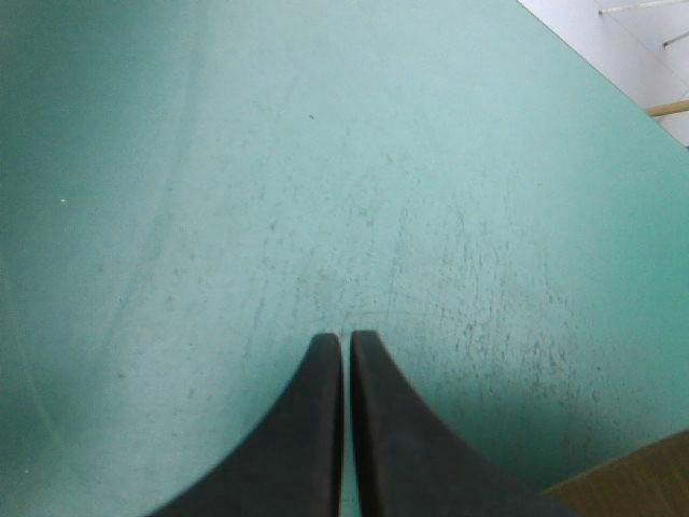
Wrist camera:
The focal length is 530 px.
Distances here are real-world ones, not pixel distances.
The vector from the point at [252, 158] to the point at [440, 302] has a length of 165 millimetres.
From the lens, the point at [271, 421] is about 82 millimetres away.
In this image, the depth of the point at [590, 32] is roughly 2073 millimetres.
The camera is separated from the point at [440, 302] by 375 millimetres.
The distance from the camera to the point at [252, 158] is 319 millimetres.
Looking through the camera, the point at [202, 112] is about 309 millimetres away.
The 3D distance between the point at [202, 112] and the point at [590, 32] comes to 2166 millimetres.
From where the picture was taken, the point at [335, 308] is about 327 millimetres away.
